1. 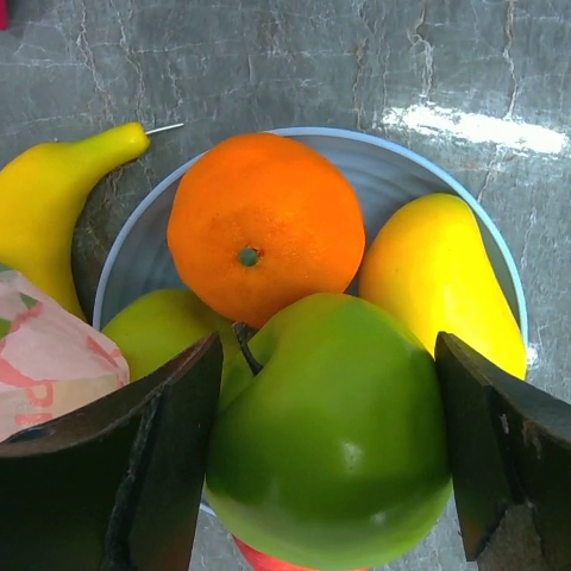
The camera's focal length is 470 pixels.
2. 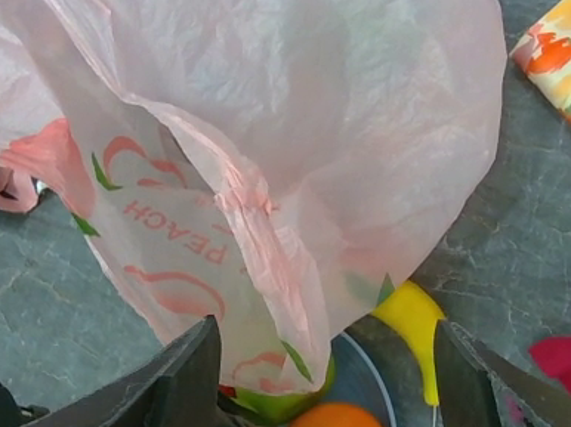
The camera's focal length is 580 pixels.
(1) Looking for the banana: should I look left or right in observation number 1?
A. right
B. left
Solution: B. left
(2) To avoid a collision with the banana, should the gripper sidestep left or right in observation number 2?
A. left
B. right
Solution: A. left
